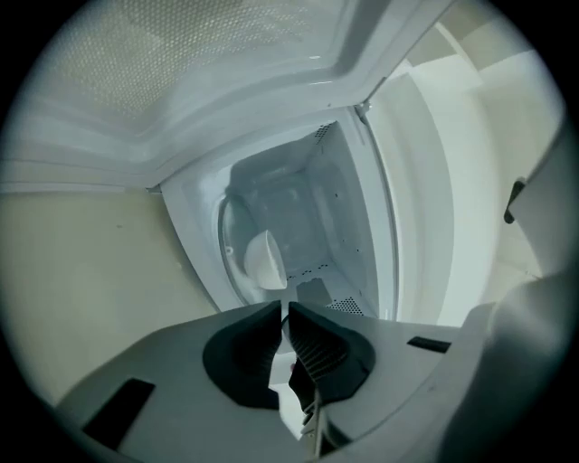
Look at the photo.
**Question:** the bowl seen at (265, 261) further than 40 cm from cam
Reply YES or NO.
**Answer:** NO

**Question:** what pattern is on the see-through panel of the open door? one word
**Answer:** Mesh

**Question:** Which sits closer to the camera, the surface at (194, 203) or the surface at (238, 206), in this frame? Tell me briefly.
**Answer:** The surface at (194, 203), it seems.

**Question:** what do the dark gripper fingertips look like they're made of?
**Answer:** They look like black rubber or soft plastic.

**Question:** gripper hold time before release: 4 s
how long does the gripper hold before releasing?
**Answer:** 4 seconds

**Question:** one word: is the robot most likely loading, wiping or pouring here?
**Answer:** Loading

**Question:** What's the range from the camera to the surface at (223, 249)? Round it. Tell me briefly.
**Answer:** 16 cm.

